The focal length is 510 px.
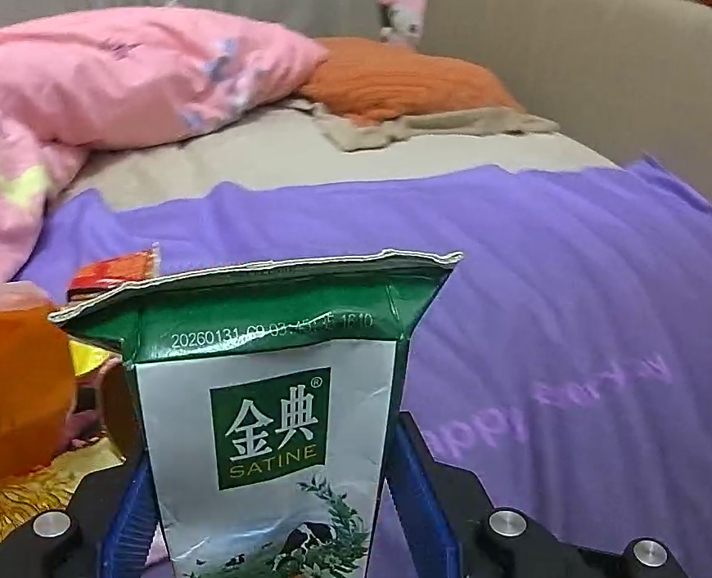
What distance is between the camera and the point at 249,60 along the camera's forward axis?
781 mm

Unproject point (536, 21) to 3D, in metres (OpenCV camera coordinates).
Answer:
(0.423, -0.588, 0.966)

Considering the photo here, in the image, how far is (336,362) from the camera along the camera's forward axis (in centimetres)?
9.9

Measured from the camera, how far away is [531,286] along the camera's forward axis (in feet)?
1.448

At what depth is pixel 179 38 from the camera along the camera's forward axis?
0.691 metres

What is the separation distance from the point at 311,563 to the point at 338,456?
0.035 meters

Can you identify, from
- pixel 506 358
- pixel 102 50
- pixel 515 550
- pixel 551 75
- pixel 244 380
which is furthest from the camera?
pixel 551 75

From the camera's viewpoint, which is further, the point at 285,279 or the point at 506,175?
the point at 506,175

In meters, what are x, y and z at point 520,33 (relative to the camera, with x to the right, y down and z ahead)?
(0.396, -0.580, 1.018)

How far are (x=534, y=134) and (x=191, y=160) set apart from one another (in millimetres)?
625

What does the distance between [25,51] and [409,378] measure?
1.895 feet

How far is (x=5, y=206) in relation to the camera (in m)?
0.381

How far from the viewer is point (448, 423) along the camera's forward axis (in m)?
0.302

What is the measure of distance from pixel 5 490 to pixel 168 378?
17.0cm

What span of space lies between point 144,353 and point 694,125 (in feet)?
2.933

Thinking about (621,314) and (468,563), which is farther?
(621,314)

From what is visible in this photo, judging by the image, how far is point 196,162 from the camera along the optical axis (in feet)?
2.137

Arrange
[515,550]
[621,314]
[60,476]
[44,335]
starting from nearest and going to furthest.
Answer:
[515,550] → [44,335] → [60,476] → [621,314]

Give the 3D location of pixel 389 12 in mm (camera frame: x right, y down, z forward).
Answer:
(183, -1184, 1947)

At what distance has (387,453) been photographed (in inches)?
4.42

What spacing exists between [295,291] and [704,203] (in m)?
0.824

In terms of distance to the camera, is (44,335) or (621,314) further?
(621,314)

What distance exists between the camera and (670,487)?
25.8 cm
